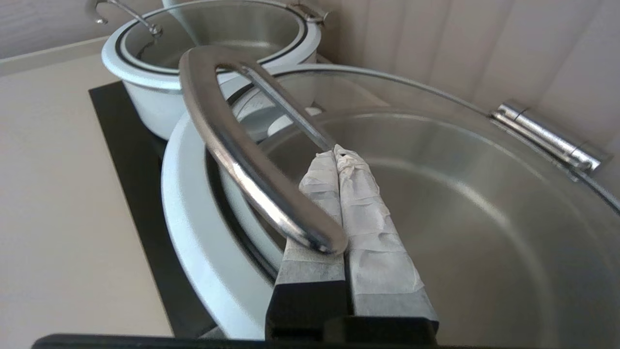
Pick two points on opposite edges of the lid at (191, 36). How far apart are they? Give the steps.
Actual span ~ 29.6 cm
Edge pixels: (117, 46), (305, 23)
Span in pixels = sqrt((305 - 117)**2 + (46 - 23)**2) = 189 px
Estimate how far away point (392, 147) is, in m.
0.398
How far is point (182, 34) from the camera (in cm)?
59.2
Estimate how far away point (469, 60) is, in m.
0.404
